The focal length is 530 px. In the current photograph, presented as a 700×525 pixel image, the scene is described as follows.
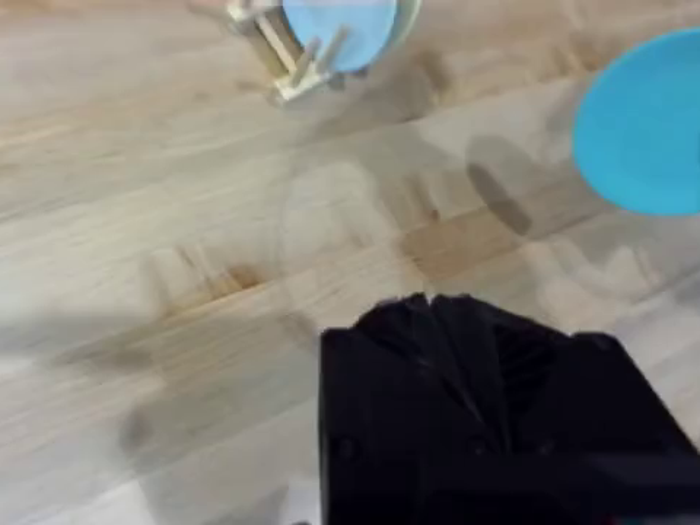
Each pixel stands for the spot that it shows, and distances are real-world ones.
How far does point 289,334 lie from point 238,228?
8.6 cm

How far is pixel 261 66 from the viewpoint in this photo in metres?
0.413

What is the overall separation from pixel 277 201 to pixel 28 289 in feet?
0.589

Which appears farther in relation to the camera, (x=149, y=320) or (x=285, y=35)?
(x=285, y=35)

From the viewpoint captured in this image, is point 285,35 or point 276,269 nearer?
point 276,269

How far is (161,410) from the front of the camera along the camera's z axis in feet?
1.123

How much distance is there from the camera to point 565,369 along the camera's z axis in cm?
15.4

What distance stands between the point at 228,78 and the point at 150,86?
58 mm

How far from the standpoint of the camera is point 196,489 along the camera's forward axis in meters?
0.343

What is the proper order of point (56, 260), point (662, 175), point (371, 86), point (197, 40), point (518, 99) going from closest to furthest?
1. point (56, 260)
2. point (662, 175)
3. point (197, 40)
4. point (371, 86)
5. point (518, 99)

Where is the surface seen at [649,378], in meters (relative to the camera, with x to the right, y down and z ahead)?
(0.275, 0.107, 0.513)

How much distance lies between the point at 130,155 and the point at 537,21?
0.411 meters

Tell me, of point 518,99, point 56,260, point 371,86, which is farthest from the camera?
point 518,99

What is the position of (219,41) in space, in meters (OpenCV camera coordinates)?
(-0.100, -0.169, 0.402)

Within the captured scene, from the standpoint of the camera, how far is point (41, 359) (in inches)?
12.59

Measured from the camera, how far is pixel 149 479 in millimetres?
333

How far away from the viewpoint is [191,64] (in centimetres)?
39.0

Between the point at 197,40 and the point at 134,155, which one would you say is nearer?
the point at 134,155

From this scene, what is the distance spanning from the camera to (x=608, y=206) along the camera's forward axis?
53.2 cm

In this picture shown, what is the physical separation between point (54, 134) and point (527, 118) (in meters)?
0.402

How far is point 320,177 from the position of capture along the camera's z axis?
0.417m

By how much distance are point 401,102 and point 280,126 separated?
11.3 cm

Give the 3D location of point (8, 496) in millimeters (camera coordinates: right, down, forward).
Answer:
(-204, 140, 301)
